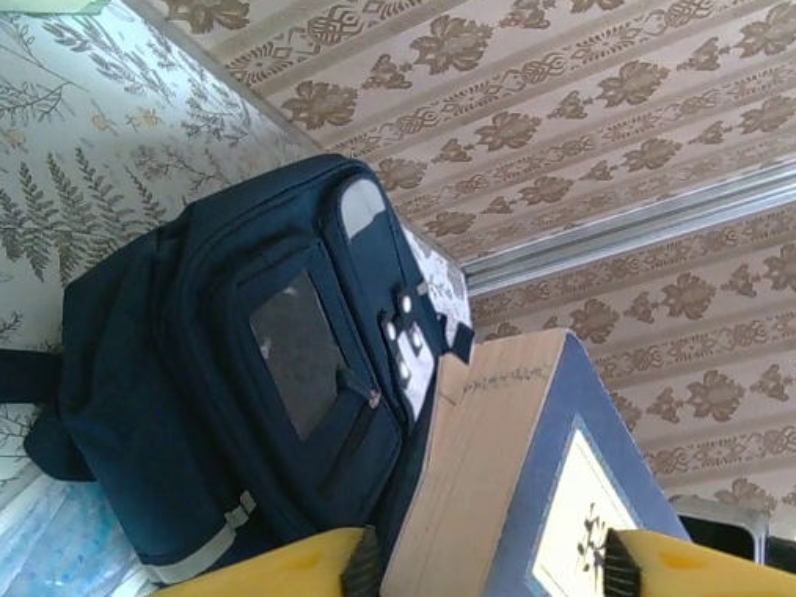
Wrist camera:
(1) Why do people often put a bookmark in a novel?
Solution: To remember where they stopped reading
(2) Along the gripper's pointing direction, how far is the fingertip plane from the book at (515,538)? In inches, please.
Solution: 0.2 in
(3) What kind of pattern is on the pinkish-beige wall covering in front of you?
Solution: Brown floral stripes
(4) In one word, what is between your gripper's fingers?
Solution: Book
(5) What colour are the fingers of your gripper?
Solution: Yellow and black
